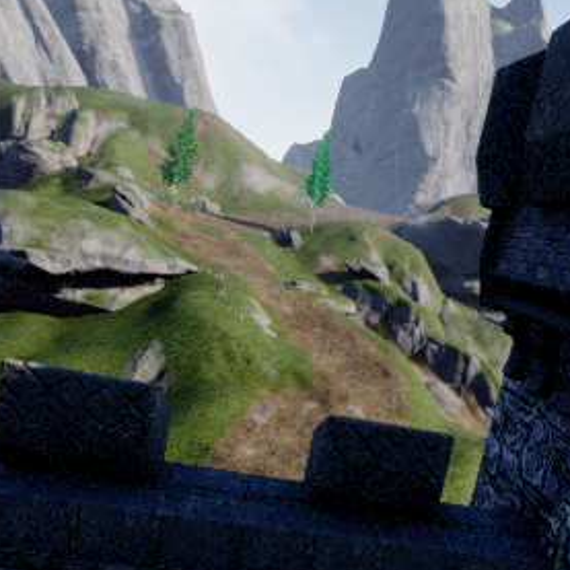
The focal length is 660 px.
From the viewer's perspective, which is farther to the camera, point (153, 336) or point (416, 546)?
point (153, 336)

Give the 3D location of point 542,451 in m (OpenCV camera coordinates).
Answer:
(3.03, 1.94, 7.18)

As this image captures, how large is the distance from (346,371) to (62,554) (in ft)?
126

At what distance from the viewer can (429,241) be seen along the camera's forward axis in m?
79.2

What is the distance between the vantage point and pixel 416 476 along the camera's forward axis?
656 centimetres

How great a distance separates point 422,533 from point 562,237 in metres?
3.53

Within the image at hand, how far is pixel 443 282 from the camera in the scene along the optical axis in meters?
75.7

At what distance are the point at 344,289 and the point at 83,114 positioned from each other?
37.3 m

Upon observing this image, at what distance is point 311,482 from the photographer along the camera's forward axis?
22.4ft

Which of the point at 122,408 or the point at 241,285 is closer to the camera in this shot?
the point at 122,408

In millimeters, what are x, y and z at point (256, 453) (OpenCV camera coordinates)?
(-1313, 8386, 32384)

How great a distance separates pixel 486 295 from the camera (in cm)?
919

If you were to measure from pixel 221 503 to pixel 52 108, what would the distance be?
8276 cm

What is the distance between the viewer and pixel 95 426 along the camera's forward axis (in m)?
6.55

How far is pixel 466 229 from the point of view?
77.0 meters

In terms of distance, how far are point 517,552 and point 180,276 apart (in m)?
47.6

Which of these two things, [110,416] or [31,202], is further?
[31,202]

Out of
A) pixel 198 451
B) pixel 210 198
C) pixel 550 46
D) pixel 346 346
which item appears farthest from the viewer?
pixel 210 198

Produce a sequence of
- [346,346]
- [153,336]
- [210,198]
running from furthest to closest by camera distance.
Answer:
[210,198]
[346,346]
[153,336]

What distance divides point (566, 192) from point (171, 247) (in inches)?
2083

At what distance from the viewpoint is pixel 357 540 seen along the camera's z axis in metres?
5.98

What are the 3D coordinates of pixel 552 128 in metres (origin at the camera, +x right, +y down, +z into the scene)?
(2.70, -1.55, 6.58)

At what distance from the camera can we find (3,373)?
21.4 ft
